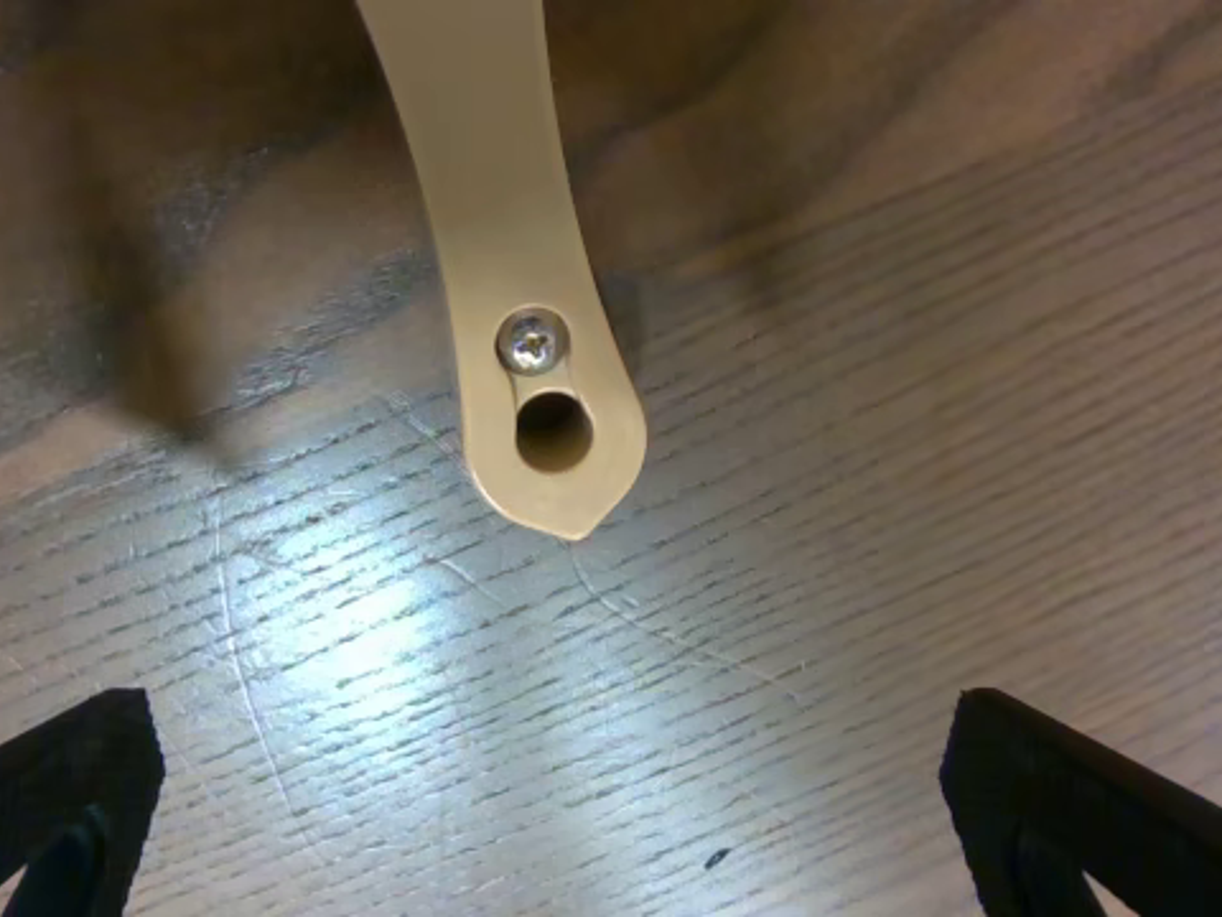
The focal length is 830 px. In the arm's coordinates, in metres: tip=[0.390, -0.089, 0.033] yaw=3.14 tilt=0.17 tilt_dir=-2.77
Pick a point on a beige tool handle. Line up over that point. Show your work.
Beige tool handle: pixel (556, 434)
Going straight down, the gripper lands at: (503, 573)
Error right in the image ~ 0.006 m
Error up in the image ~ 0.028 m
Image right, in the arm's axes = (cos(yaw), sin(yaw)) = (cos(3.14), sin(3.14)) = (-1.000, 0.002)
Image up, in the arm's axes = (-sin(yaw), cos(yaw)) = (-0.002, -1.000)
Move = error right * image right + error up * image up = 0.006 * (-1.000, 0.002) + 0.028 * (-0.002, -1.000) = (-0.006, -0.028) m
Goal = tip + move = (0.390, -0.089) + (-0.006, -0.028) = (0.384, -0.117) m
Distance to move = sqrt((-0.006)**2 + (-0.028)**2) = 0.029 m
Lined up already (within 0.02 m)? 0.029 >= 0.02, so no
